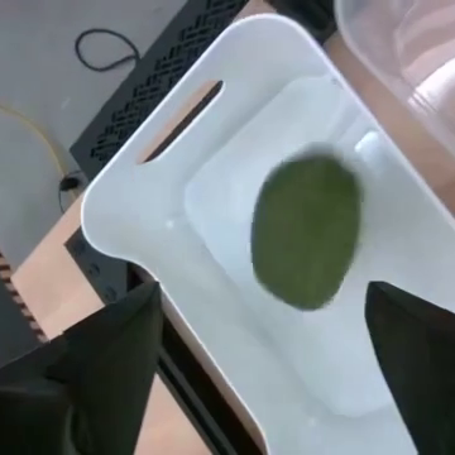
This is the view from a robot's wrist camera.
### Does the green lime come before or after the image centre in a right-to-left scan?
before

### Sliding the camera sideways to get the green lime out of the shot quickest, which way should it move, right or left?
left

